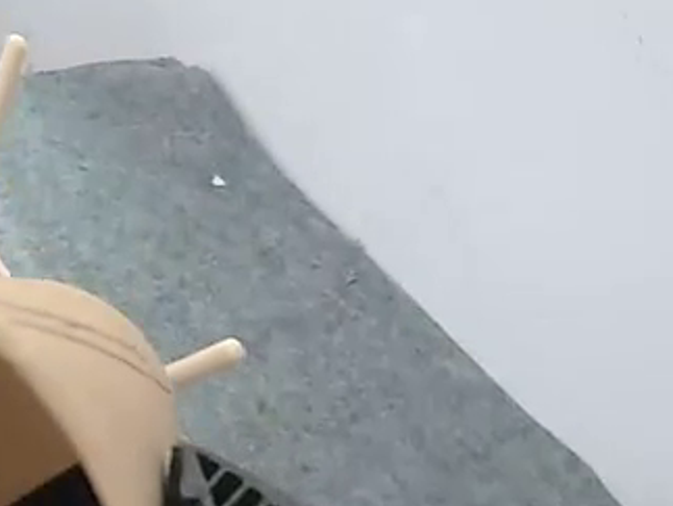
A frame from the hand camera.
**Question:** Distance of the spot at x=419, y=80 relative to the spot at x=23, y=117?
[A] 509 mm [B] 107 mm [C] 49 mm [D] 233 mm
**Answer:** D

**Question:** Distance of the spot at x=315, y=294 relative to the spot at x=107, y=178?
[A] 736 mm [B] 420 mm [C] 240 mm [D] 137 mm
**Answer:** D

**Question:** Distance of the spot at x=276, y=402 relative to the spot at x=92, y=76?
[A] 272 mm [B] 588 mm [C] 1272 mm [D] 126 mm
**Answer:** A

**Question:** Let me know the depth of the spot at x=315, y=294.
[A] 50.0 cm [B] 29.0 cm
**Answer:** A

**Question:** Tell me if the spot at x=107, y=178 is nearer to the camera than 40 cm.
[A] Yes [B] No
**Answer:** B

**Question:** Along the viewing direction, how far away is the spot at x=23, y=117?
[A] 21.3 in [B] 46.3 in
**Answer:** A

